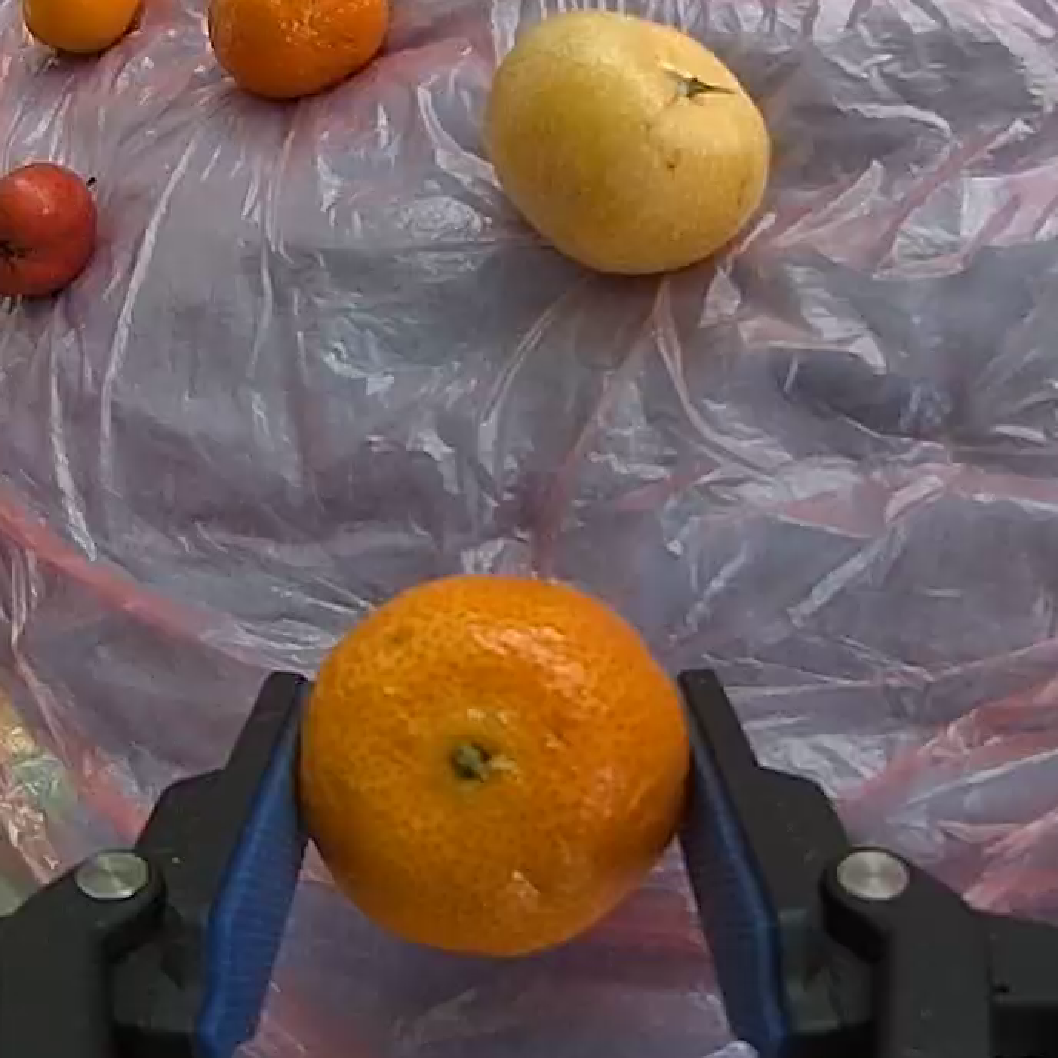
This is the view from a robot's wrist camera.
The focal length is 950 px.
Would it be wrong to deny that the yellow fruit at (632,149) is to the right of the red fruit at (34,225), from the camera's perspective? Yes
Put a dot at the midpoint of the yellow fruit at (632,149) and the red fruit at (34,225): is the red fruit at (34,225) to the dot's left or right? Left
